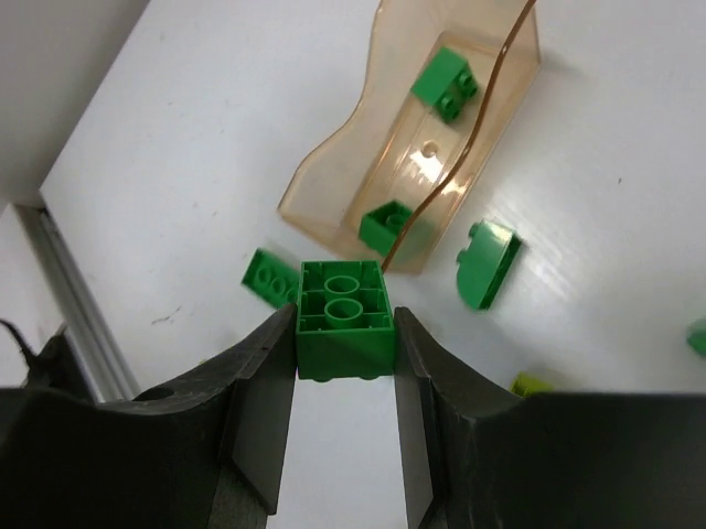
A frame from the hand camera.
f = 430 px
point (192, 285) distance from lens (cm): 37.6
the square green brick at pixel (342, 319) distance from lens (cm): 14.7
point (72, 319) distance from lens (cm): 45.0
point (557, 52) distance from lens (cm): 25.3
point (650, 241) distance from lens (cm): 22.4
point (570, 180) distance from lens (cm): 24.4
